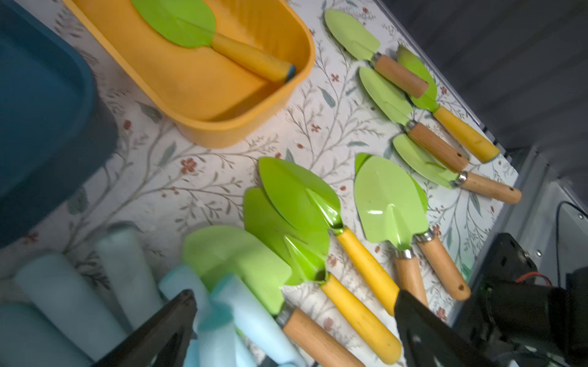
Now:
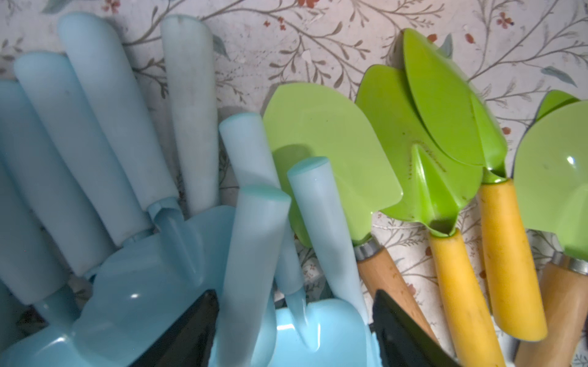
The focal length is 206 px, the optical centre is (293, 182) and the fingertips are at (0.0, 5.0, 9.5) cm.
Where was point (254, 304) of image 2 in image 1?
out of view
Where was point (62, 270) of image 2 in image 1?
out of view
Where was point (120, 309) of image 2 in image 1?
out of view
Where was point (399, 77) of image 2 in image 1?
[262, 192]
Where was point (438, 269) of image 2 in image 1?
[333, 302]
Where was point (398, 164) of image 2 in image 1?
[280, 250]
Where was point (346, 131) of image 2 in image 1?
[241, 245]
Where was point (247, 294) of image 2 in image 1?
out of view
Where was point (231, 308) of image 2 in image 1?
out of view
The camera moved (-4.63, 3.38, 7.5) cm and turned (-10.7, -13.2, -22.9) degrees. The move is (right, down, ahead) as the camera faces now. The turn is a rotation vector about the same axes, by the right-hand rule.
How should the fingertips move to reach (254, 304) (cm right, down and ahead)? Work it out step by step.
In image 1: out of view, so can't triangulate
Depth ≈ 8.5 cm
Right of the camera ≈ -1.6 cm
Down from the camera ≈ 4.7 cm
Offset = (right, down, depth) - fingertips = (-1.6, 4.7, 8.5) - (0.0, 5.0, 9.5) = (-1.6, -0.3, -1.0) cm
Between the fingers? yes
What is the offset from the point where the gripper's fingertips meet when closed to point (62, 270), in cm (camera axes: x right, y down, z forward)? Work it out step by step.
In image 1: out of view, so can't triangulate
Depth ≈ 11.5 cm
Right of the camera ≈ -12.9 cm
Down from the camera ≈ 4.6 cm
Offset = (right, down, depth) - fingertips = (-12.9, 4.6, 11.5) - (0.0, 5.0, 9.5) = (-12.9, -0.4, 2.0) cm
Between the fingers? no
